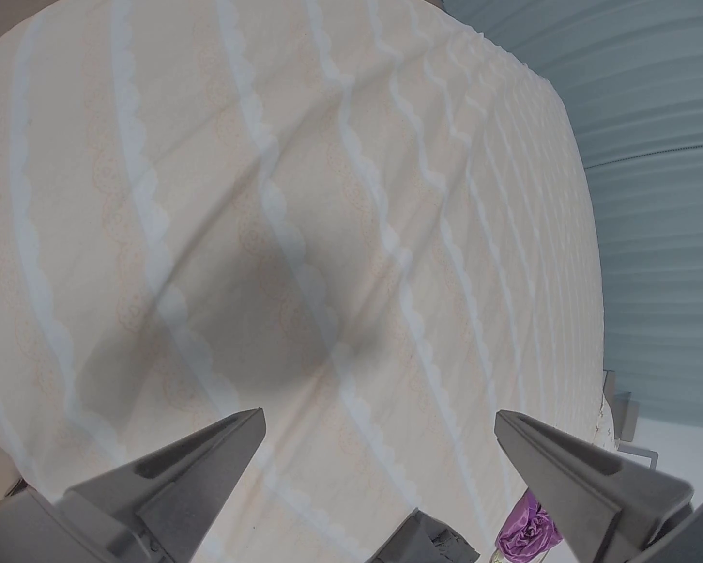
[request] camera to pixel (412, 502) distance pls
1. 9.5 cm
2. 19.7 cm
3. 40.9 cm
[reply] 2
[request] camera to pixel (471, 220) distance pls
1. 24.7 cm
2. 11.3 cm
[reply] 1
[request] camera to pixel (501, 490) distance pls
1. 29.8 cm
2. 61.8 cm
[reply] 1
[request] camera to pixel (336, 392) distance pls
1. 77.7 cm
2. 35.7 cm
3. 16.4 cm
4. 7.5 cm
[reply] 3
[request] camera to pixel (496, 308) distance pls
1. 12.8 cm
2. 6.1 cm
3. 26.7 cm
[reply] 3
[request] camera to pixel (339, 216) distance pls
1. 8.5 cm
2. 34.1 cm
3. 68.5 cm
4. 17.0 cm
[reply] 4
